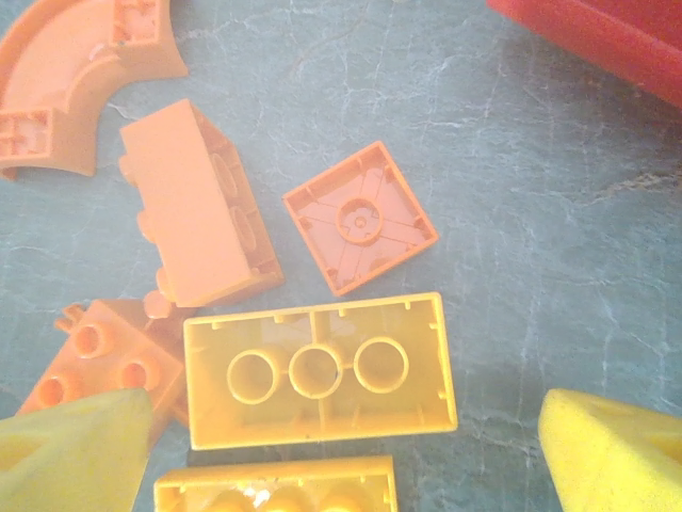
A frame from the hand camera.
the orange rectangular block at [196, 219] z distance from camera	10 centimeters
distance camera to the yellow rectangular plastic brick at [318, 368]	10 centimeters
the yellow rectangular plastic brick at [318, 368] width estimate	3 centimeters
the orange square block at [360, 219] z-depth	12 centimeters
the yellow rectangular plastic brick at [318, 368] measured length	6 centimeters
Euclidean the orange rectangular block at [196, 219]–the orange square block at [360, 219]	4 centimeters
